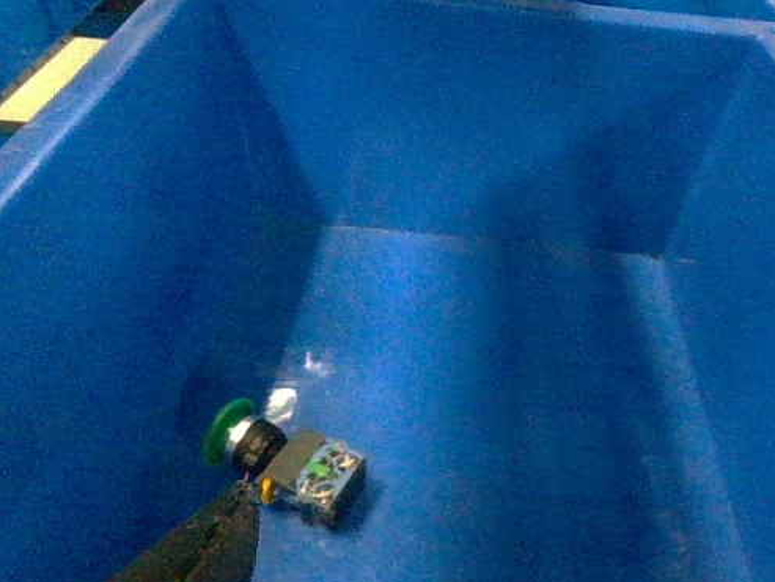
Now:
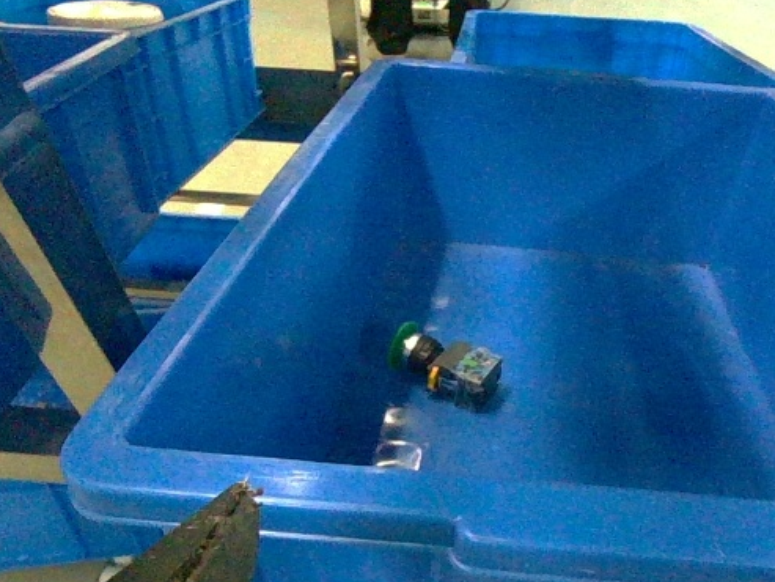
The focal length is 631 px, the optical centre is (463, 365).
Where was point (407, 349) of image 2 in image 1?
[232, 443]
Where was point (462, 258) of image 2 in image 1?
[342, 252]
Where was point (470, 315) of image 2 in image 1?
[340, 356]
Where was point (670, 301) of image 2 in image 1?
[610, 317]
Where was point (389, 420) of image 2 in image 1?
hidden
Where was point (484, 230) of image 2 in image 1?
[372, 208]
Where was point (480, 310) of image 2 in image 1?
[355, 342]
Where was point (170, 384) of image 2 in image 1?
out of view
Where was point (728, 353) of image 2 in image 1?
[678, 405]
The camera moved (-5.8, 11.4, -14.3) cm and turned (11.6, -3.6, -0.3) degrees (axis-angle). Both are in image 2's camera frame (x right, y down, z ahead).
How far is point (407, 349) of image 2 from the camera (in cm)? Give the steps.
In image 1: (232, 443)
Lens distortion: small
Without the rotation = (232, 443) rotated by (-11.6, 3.6, 0.3) degrees = (266, 574)
Disparity in y = 574 − 349 = 225 px
Pixels from centre = 574 − 365 = 209 px
Depth = (focal length × move down − pixels from centre × move ahead) / disparity = (631 × 11.4 − 209 × (-14.3)) / 225 = (7193.4 − (-2988.7)) / 225 = 10182.1 / 225 = 45.3 cm
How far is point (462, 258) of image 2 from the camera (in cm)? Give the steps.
In image 1: (342, 252)
Lens distortion: small
Without the rotation = (342, 252) rotated by (-11.6, 3.6, 0.3) degrees = (385, 381)
Disparity in y = 381 − 258 = 123 px
Pixels from centre = 381 − 365 = 16 px
Depth = (focal length × move down − pixels from centre × move ahead) / disparity = (631 × 11.4 − 16 × (-14.3)) / 123 = (7193.4 − (-228.8)) / 123 = 7422.2 / 123 = 60.3 cm
